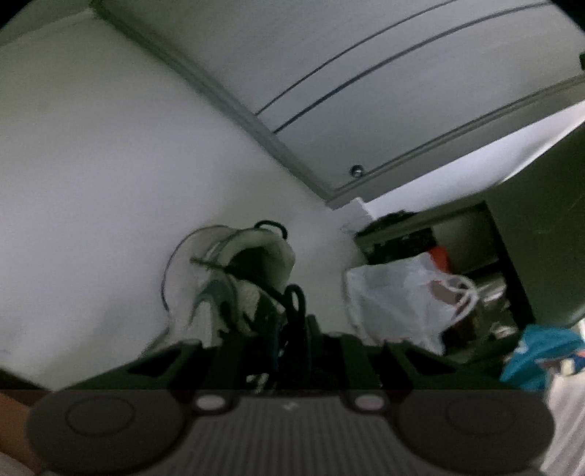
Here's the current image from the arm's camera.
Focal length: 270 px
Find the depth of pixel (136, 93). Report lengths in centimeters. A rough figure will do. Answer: 31 centimeters.
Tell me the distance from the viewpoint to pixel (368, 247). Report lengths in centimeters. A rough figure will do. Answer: 73 centimeters.
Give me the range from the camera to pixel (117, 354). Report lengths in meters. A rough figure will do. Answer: 0.19 meters.
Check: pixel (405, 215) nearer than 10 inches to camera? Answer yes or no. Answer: No.
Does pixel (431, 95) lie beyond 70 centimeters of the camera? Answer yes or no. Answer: No.
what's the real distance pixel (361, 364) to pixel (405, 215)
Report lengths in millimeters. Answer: 673 millimeters.
